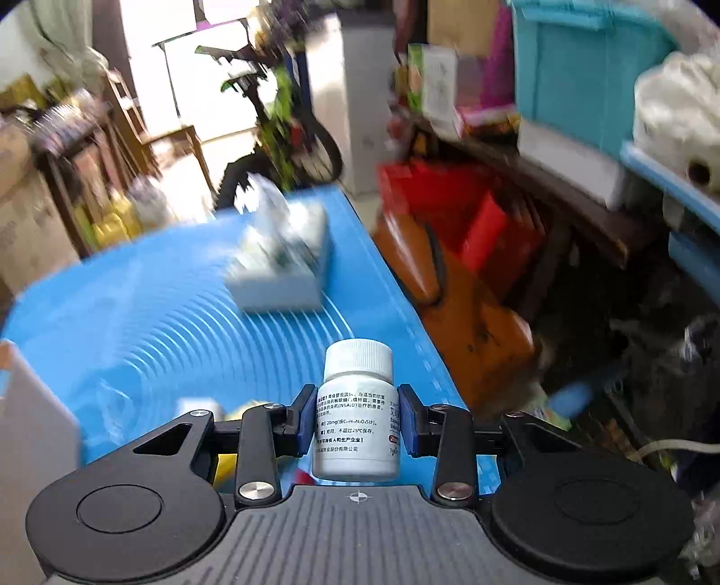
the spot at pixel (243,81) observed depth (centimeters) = 62.8
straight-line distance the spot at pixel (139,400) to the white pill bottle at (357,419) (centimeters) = 25.4
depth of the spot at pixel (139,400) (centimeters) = 25.8
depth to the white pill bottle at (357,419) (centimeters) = 10.9
